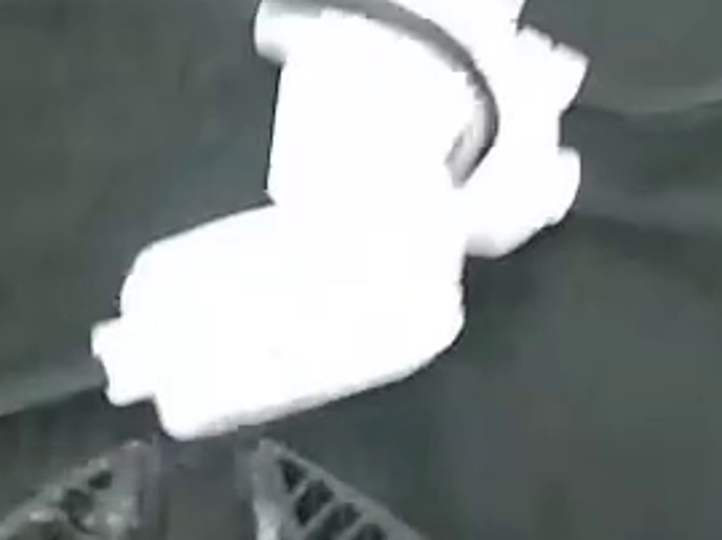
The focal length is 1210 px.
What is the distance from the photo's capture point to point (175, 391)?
194mm

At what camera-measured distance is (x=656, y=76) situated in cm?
26.4

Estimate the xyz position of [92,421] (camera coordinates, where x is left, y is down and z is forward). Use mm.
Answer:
(43, 24, 192)

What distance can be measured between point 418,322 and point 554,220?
5.1 centimetres

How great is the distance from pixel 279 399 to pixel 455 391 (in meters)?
0.036

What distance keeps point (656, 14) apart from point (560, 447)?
0.104 m

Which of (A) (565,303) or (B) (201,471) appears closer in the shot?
(B) (201,471)

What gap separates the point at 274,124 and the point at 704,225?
0.092 metres

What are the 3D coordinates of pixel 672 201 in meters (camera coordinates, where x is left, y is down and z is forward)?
(-0.063, -0.014, 0.253)

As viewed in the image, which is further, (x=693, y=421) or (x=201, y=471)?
(x=693, y=421)

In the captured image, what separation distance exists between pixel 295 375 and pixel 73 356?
0.036 meters

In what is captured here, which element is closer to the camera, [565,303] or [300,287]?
[300,287]

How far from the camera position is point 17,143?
204 mm

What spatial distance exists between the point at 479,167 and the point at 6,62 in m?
0.085

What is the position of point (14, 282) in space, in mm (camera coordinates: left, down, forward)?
(57, 2, 195)

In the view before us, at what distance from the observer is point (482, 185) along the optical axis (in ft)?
0.713

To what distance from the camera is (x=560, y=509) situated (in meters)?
0.217

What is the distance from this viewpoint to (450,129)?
217mm

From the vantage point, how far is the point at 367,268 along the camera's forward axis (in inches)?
7.83

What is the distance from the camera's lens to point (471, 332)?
224mm

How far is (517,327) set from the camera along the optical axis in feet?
0.748
